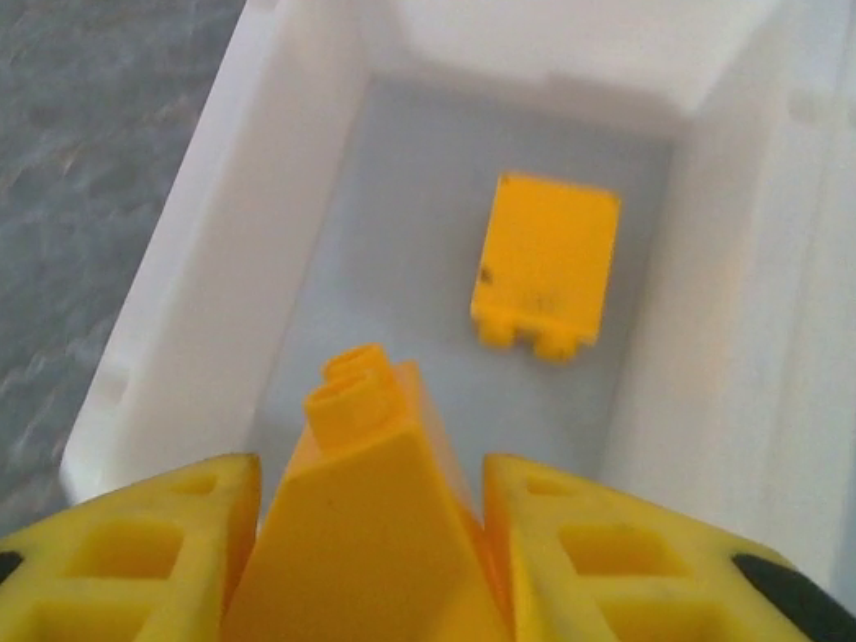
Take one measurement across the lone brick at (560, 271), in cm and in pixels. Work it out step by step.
Actual size ~ 3.1 cm
Endpoints: (481, 257), (607, 280)
Size in the image = sqrt((607 - 481)**2 + (280 - 257)**2) = 128 px
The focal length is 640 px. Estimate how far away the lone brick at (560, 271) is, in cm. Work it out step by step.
Depth = focal length * actual size / size in the image = 640 * 3.1 / 128 = 15.5 cm
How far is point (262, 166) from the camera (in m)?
0.15
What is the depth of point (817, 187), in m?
0.12
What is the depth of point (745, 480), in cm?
10.4
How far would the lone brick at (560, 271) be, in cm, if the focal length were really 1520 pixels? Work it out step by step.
Depth = focal length * actual size / size in the image = 1520 * 3.1 / 128 = 36.8 cm
